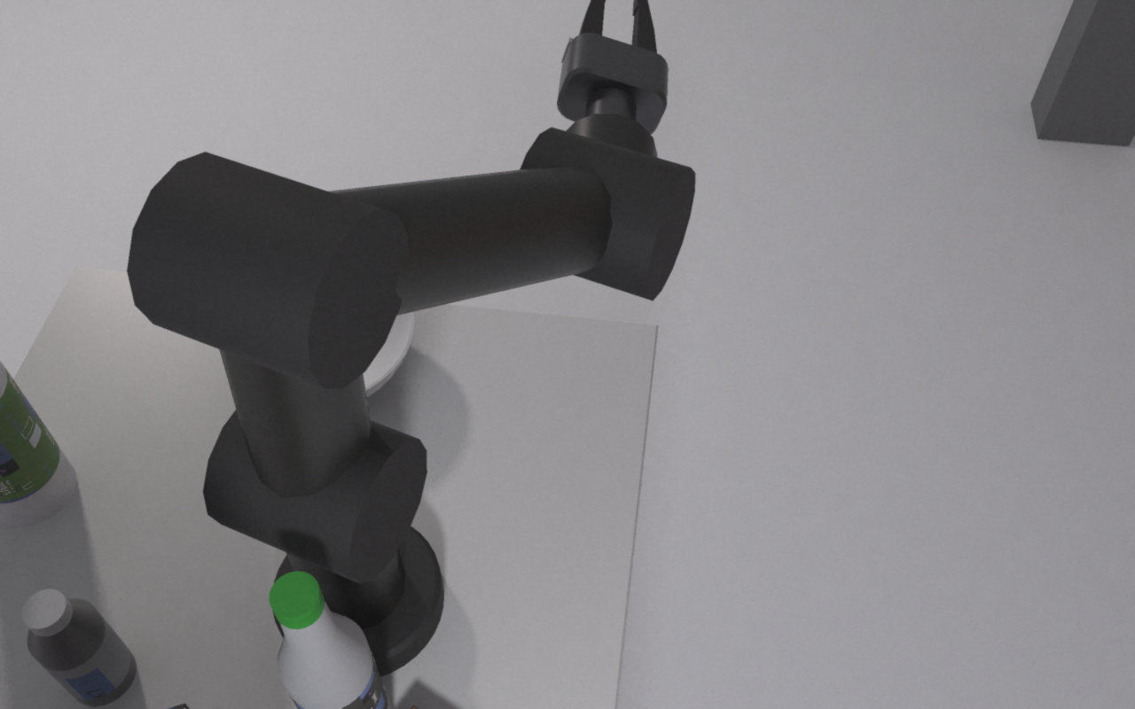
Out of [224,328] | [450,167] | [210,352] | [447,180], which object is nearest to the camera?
[224,328]

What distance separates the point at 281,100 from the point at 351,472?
1.807 m

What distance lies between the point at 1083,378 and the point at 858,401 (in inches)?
15.49

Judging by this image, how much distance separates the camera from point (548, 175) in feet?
2.435

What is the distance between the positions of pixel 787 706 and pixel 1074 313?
3.057 ft

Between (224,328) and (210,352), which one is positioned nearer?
(224,328)

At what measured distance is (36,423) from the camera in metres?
0.897

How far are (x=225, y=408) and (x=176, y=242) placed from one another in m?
0.485

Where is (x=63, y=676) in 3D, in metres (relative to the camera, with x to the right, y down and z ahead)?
(-0.369, 0.236, 0.795)

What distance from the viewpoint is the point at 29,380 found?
1.038 metres

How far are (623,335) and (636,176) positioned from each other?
31.7 centimetres

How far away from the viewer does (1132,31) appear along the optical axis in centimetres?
201.0

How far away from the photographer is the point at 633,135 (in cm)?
82.4

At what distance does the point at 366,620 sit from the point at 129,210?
5.055ft

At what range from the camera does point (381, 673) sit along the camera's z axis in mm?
849

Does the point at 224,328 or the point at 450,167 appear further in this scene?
the point at 450,167

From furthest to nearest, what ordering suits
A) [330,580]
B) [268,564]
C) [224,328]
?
[268,564] → [330,580] → [224,328]

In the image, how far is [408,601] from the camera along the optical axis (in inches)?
33.82

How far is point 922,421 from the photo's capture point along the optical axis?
1806 mm

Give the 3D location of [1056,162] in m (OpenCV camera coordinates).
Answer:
(0.985, -0.387, 2.190)

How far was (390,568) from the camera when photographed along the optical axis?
81.6 centimetres

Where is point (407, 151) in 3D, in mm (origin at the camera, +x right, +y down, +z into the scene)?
(-327, -413, 2219)
